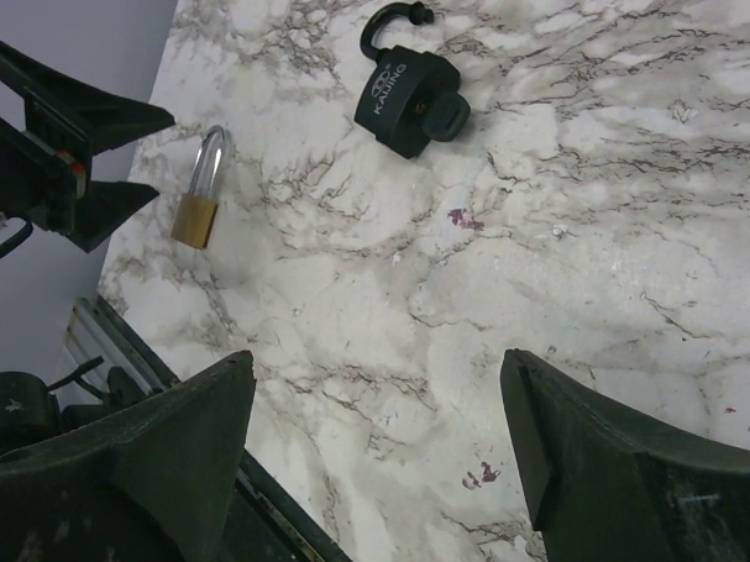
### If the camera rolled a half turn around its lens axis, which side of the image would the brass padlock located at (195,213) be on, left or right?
right

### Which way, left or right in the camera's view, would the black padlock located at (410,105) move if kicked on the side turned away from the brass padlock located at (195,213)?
left

